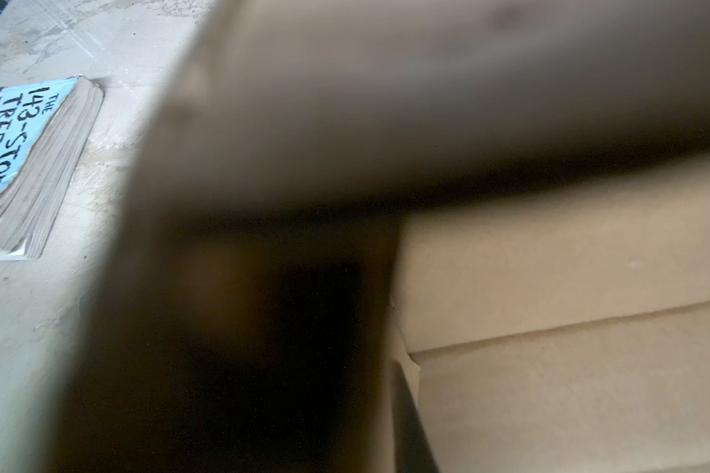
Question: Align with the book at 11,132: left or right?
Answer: left

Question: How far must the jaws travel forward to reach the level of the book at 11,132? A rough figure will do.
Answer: 0.16 m

